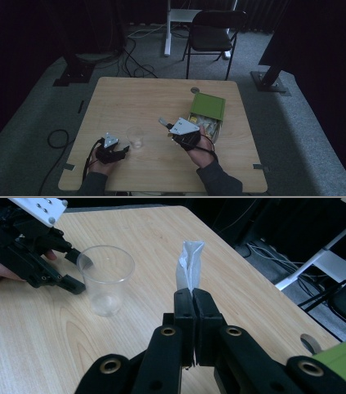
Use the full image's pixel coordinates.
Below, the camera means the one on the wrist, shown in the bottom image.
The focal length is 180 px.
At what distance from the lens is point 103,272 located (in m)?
0.270

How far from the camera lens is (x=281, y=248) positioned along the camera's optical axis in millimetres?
1820

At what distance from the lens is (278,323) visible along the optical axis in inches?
15.32

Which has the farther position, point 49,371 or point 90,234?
point 90,234

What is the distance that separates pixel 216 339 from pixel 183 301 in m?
0.028

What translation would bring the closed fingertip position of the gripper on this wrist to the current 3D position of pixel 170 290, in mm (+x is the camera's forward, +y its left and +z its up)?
(245, 12, 18)

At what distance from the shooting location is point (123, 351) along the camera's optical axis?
0.835 ft

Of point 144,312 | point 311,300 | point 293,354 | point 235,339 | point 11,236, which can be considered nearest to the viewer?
point 235,339

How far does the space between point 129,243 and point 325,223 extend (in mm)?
1843

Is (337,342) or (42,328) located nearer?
(42,328)

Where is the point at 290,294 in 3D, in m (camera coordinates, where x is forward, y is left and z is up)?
(1.514, -1.008, 0.008)

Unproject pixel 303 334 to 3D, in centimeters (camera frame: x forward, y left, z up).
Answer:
(39.1, -29.2, -8.7)

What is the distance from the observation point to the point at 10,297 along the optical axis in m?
0.256

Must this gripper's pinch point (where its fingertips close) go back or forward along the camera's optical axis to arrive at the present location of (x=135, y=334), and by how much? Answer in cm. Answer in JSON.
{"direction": "forward", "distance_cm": 16.4}

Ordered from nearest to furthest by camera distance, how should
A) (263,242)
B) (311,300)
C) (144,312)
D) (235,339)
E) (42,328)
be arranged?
(235,339)
(42,328)
(144,312)
(311,300)
(263,242)

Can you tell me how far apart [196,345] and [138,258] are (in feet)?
1.080

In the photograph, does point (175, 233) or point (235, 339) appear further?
point (175, 233)

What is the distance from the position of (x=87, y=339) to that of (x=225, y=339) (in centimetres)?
23.4

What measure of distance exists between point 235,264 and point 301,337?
23.1 centimetres

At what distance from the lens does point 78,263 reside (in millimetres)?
210

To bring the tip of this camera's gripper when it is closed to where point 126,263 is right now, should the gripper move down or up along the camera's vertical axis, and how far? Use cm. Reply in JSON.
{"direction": "up", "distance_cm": 5.2}

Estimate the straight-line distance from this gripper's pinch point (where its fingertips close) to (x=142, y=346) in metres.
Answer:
0.179

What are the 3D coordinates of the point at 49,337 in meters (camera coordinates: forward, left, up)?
(0.237, 0.165, -0.057)

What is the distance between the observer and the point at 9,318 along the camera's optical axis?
0.781 ft

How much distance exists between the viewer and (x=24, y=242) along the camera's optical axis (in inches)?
8.62

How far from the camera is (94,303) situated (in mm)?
250

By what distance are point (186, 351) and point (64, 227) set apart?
1.378ft
